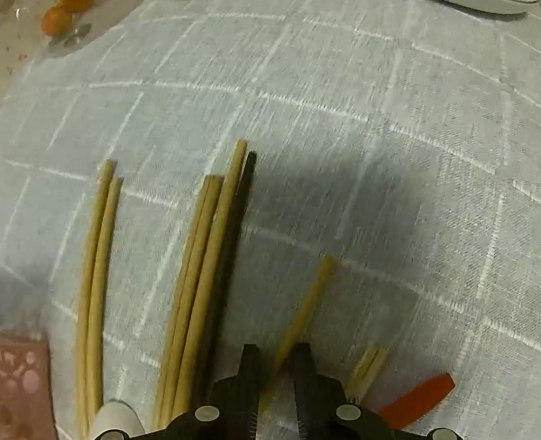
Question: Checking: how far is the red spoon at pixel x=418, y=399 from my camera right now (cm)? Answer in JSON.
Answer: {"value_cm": 10.0}

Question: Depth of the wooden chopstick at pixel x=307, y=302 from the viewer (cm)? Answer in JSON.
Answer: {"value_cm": 12.3}

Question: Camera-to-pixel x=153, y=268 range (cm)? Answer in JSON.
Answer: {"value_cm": 13.9}

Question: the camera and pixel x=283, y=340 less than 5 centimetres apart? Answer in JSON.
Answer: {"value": false}

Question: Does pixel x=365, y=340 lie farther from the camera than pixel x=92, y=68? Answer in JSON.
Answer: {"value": false}

